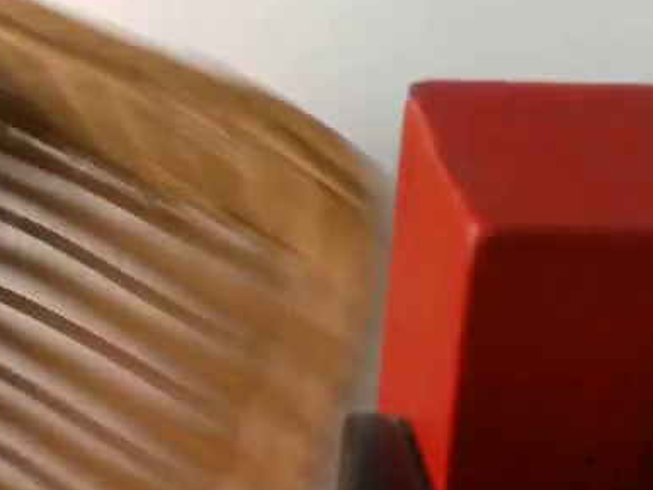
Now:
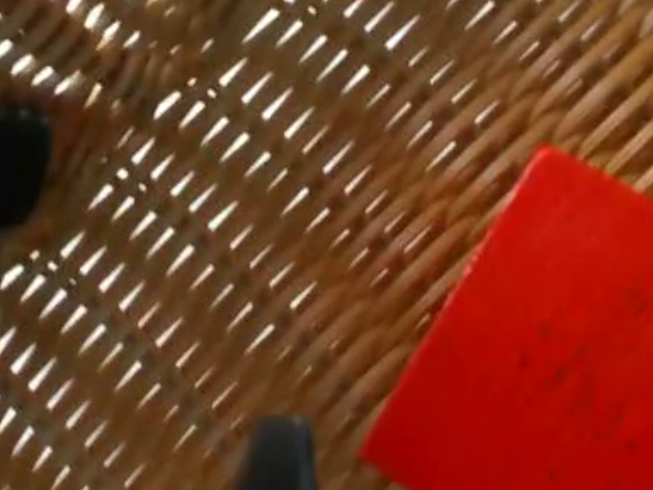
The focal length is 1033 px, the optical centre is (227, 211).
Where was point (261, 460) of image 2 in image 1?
on the gripper
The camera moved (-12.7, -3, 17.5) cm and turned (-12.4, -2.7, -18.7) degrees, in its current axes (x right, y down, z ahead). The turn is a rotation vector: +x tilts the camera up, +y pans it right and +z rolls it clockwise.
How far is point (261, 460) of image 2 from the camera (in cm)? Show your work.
In image 1: it moves with the camera, so can't triangulate
Estimated depth ≈ 10.4 cm
